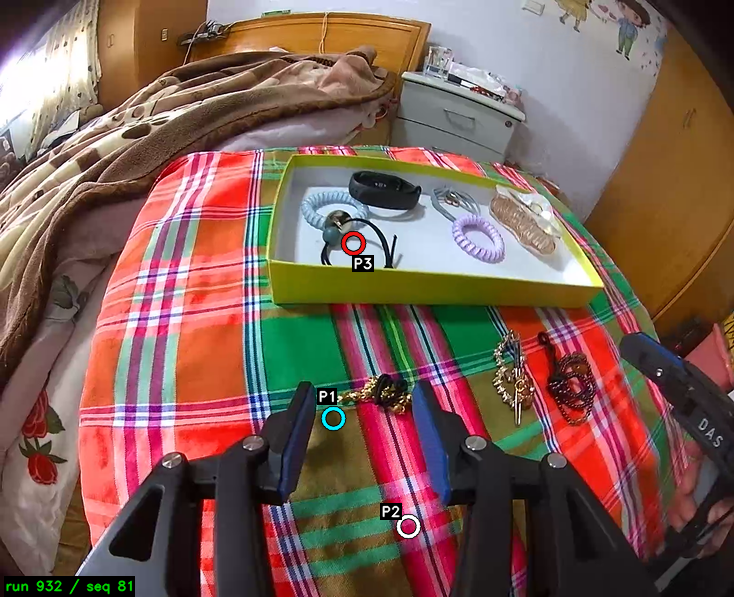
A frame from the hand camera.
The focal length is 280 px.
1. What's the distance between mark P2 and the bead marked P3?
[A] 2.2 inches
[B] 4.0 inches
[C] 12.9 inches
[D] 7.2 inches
[D]
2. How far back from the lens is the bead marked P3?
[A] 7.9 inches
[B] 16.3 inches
[A]
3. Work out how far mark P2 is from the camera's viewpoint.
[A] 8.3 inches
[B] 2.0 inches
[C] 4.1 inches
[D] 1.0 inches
[C]
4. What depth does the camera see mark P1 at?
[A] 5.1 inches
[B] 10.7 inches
[A]
